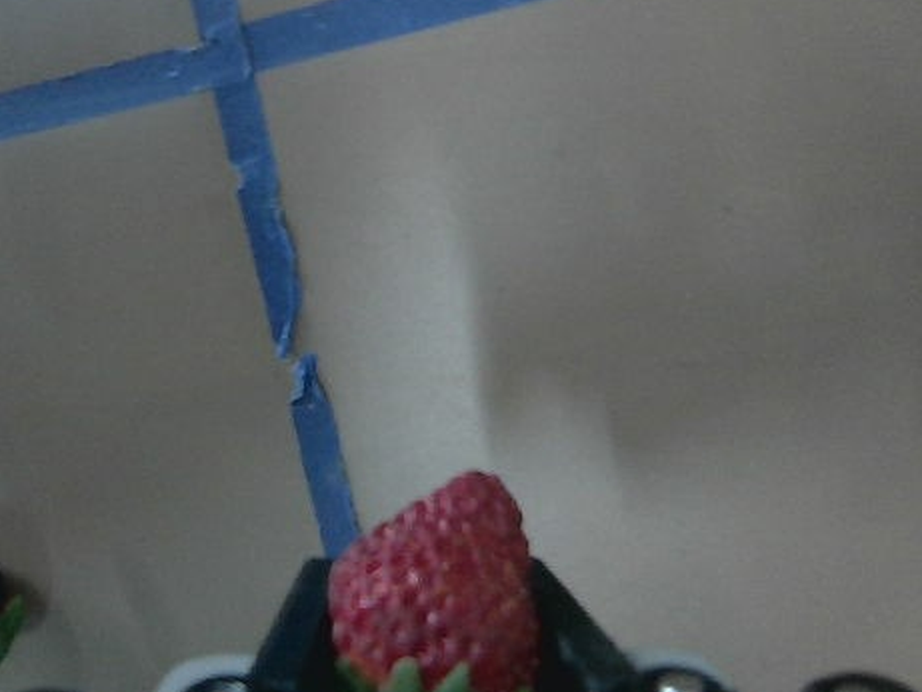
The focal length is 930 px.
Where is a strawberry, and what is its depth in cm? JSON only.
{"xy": [433, 613], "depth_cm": 13.2}
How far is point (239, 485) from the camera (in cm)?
20.9
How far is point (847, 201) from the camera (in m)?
0.160
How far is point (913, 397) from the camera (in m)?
0.164
